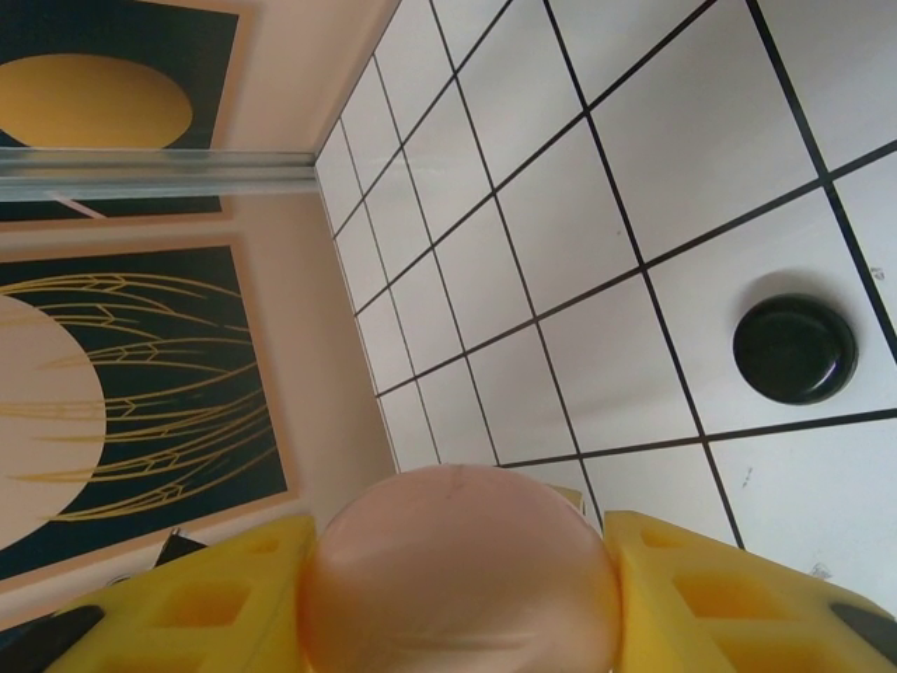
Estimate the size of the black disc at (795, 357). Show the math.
Actual size ≈ 4.8 cm
Edges: (795, 295), (795, 404)
Size in pixels = 404 - 295 = 109 px
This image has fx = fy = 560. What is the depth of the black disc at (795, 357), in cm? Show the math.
Depth = focal length × actual size / size in pixels = 560 × 4.8 / 109 = 24.7 cm
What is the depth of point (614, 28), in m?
0.301
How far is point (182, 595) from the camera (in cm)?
7.0
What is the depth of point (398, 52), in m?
0.484
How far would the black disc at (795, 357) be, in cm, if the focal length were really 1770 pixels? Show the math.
Depth = focal length × actual size / size in pixels = 1770 × 4.8 / 109 = 77.9 cm
